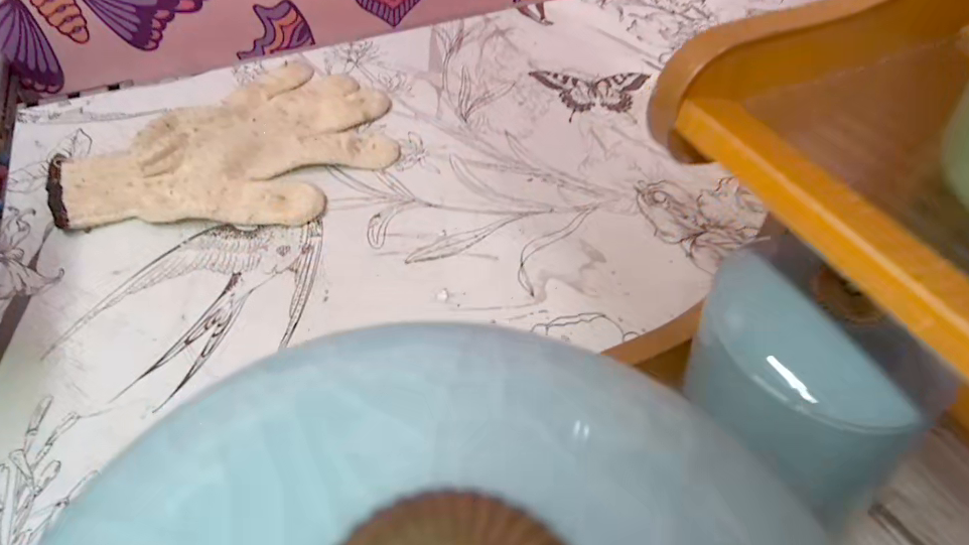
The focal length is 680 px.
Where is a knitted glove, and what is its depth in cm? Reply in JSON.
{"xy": [221, 155], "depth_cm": 42.9}
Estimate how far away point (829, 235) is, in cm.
16.8
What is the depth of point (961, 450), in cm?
29.1
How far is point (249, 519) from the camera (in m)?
0.061
